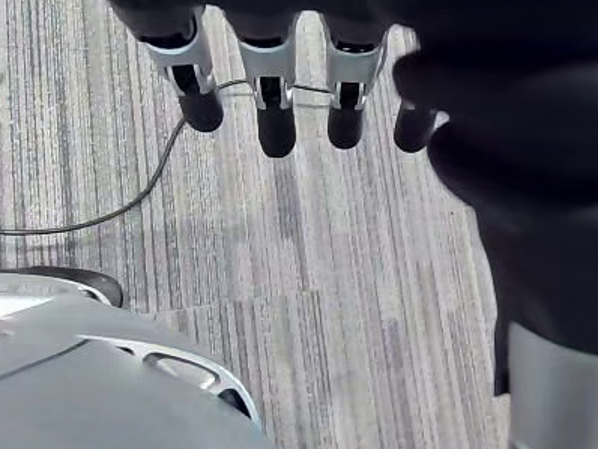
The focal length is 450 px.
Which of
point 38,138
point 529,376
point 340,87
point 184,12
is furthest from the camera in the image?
point 38,138

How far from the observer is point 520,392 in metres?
0.086

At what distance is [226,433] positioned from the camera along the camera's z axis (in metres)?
0.198

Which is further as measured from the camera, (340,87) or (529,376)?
(340,87)

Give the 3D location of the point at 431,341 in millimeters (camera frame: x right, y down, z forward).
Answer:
(203, 178, 686)

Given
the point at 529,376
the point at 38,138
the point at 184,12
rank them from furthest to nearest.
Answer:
the point at 38,138, the point at 184,12, the point at 529,376

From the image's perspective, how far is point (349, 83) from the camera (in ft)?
0.515

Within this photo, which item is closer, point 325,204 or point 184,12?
point 184,12

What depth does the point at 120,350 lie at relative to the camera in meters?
0.214

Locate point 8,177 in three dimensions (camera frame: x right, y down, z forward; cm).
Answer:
(-33.0, -5.4, 54.4)

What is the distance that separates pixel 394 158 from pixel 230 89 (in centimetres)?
26.1

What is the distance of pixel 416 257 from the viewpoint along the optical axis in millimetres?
687

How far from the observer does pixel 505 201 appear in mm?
62

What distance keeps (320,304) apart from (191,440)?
0.489 meters

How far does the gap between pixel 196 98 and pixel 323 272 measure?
1.661ft

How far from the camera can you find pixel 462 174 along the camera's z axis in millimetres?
65

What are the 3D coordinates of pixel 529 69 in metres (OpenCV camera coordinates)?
(0.027, -0.018, 0.051)

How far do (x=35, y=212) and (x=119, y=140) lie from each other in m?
0.125

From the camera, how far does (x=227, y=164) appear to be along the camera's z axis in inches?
24.11

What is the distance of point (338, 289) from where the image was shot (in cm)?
65.0

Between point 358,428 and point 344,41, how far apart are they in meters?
0.623

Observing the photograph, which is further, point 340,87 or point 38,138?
point 38,138

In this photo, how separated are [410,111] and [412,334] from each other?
0.573 meters
